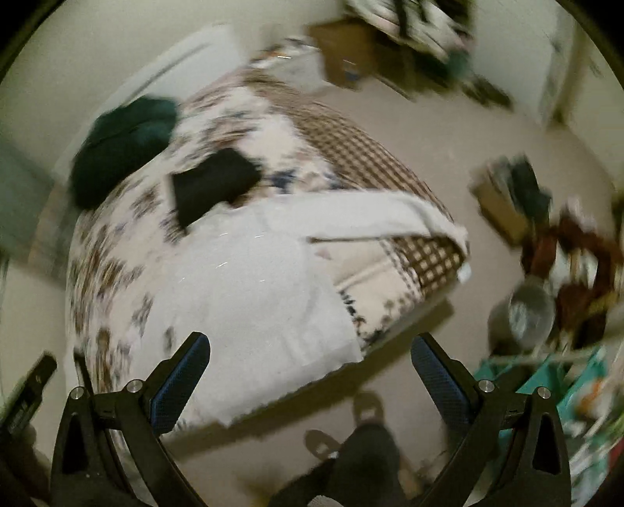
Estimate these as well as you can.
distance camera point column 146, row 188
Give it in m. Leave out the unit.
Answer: 0.862
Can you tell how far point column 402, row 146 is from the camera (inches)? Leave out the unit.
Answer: 48.1
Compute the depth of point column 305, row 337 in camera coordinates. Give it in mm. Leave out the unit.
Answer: 500
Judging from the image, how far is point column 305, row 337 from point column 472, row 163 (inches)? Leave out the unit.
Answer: 53.0
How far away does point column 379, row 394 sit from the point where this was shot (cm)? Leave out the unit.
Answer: 80.0
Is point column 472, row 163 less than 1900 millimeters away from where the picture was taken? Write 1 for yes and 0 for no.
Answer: 1
